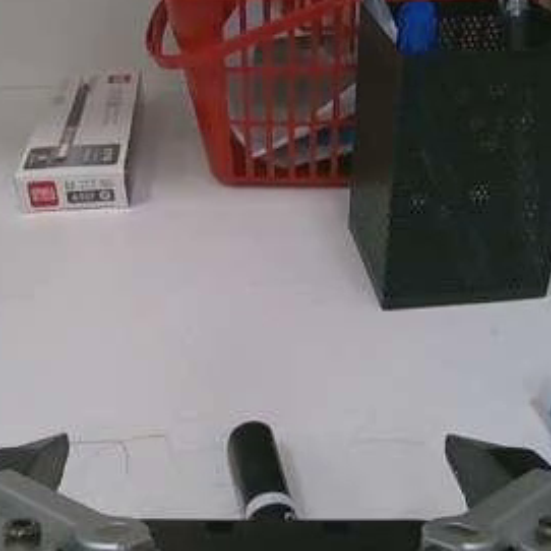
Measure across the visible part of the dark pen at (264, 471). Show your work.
True span ≈ 1.7 cm
Endpoints: (232, 480), (283, 466)
Span in pixels = √((283 - 232)² + (480 - 466)²) = 53 px
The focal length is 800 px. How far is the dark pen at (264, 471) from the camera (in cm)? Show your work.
Distance from the camera = focal length × true span / span in pixels = 800 × 1.7 / 53 = 25.7 cm
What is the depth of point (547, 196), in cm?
30.9
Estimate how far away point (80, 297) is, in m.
0.35
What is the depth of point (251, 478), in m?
0.24
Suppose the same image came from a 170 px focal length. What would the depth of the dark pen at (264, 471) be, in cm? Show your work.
Distance from the camera = focal length × true span / span in pixels = 170 × 1.7 / 53 = 5.5 cm
